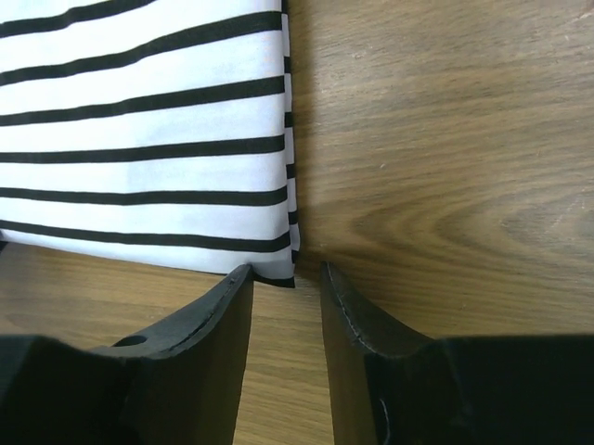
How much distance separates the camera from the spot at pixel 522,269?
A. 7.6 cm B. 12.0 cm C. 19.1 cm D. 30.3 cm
B

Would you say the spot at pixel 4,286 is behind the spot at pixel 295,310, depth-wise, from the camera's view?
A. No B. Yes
B

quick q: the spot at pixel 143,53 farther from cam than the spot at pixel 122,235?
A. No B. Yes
A

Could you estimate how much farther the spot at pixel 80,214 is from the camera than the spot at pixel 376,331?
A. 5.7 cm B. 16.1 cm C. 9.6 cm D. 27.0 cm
C

